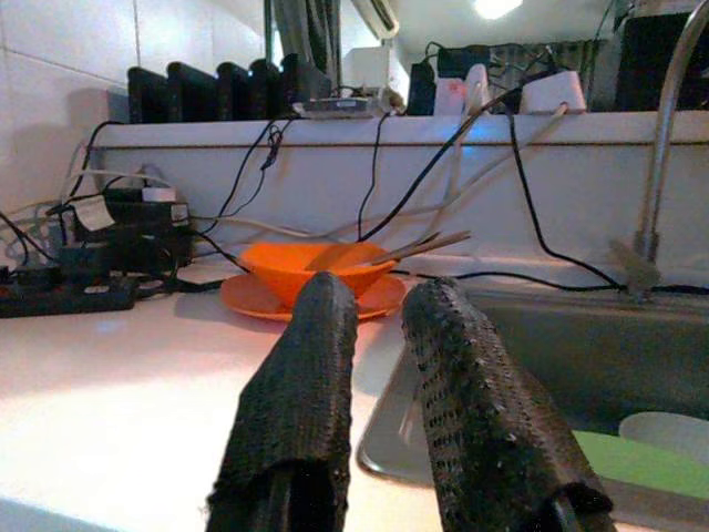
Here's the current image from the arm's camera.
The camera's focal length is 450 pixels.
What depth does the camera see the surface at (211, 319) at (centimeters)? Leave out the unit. 46.9
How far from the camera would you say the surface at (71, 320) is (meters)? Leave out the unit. 0.461
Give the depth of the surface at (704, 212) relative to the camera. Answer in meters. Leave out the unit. 0.557
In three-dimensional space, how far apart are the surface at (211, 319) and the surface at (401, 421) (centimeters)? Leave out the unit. 26.9
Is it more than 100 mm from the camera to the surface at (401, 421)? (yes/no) Yes
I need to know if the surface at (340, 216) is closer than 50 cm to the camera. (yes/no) No
